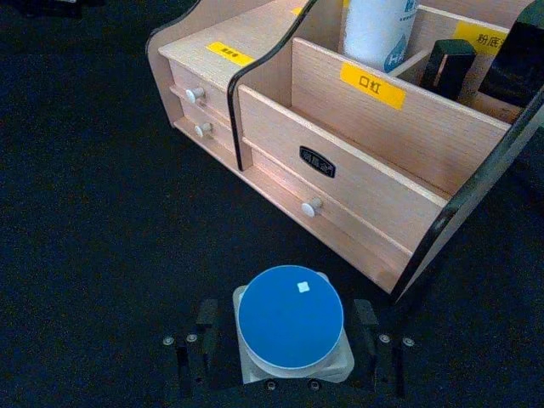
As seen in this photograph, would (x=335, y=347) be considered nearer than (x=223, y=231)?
Yes

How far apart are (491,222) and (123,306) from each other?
11.27 inches

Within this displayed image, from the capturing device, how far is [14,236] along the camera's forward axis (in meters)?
0.277

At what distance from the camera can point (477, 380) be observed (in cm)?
19.6

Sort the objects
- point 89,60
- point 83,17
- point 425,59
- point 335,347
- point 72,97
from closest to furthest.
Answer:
point 335,347 → point 425,59 → point 72,97 → point 89,60 → point 83,17

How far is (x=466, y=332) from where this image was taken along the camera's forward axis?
212 mm

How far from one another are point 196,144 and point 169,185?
0.190 feet

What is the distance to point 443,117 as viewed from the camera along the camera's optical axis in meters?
0.198

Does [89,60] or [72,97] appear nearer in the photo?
[72,97]

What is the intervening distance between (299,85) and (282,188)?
8.6cm

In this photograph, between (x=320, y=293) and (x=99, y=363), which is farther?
(x=99, y=363)

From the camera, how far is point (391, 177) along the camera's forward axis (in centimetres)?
17.7

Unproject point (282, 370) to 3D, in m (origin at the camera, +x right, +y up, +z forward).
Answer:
(0.006, -0.077, 0.154)

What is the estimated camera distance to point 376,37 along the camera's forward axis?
215 millimetres

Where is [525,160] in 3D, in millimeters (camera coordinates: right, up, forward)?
(233, 40, 302)

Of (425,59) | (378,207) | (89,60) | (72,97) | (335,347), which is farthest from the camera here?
(89,60)

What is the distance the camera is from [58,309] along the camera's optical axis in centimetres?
23.5

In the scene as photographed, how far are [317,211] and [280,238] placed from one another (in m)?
0.037

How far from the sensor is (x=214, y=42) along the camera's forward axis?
29.7cm

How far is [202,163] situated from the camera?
1.056ft

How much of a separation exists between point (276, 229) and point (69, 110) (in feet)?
0.973

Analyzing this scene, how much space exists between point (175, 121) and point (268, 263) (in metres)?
0.192

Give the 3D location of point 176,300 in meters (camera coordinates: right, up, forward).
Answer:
(-0.066, -0.068, 0.236)
